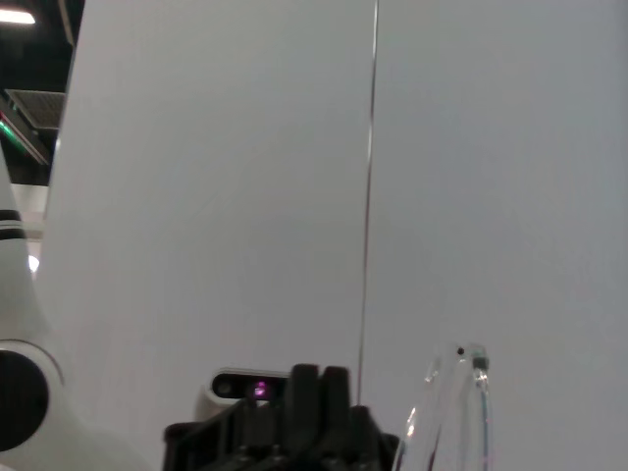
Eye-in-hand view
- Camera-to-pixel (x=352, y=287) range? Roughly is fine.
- 726 mm
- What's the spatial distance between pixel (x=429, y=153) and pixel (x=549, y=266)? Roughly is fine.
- 206 mm
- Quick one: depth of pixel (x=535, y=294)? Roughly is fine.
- 740 mm
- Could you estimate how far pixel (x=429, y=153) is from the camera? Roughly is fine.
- 764 mm
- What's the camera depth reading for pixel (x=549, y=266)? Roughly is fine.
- 749 mm
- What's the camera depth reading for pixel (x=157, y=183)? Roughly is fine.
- 733 mm
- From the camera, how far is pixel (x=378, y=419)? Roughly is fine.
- 693 mm
